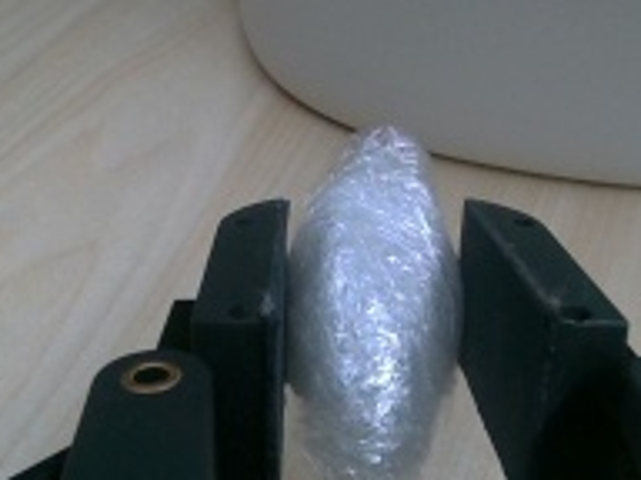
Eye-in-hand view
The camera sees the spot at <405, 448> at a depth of 84 mm.
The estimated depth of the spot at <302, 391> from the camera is 89 mm.
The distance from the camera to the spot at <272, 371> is 75 mm.
